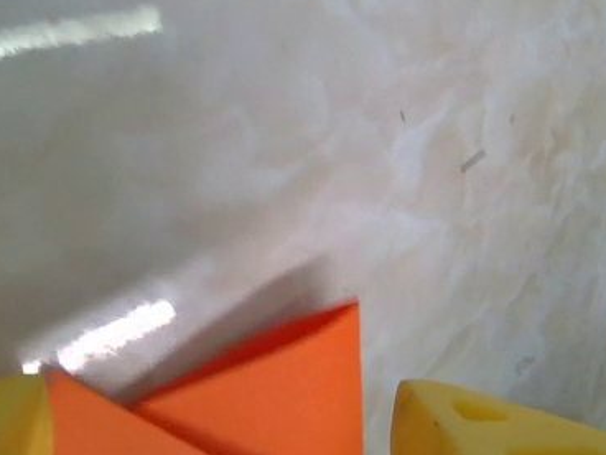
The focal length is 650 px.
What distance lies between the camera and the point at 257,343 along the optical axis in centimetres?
12.4

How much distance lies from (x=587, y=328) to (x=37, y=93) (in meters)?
0.229

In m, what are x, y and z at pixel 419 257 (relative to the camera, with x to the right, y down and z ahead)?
(0.027, 0.007, 0.162)

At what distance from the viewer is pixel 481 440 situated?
7.6 cm

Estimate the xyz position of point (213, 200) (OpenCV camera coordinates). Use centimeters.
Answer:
(-1.5, -0.5, 11.0)

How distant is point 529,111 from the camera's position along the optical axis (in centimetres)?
18.7

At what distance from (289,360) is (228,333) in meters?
0.013

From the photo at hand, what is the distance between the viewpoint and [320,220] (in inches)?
5.20

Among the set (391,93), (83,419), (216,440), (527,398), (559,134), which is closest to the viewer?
(83,419)

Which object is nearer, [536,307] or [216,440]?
[216,440]

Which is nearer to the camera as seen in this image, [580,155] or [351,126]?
[351,126]

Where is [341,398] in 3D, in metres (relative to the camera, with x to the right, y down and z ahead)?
(0.007, 0.034, 0.137)

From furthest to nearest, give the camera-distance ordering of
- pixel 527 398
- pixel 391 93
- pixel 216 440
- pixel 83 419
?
pixel 527 398
pixel 391 93
pixel 216 440
pixel 83 419

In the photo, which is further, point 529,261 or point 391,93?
point 529,261

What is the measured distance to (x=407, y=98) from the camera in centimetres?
14.4

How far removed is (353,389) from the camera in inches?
5.47

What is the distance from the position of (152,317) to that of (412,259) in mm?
74

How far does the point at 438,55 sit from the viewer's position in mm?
149

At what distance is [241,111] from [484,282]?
0.347ft

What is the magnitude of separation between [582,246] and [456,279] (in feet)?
0.260

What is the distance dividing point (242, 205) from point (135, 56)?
34 mm

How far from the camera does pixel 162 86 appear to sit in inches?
3.82

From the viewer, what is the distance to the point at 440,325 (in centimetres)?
17.7
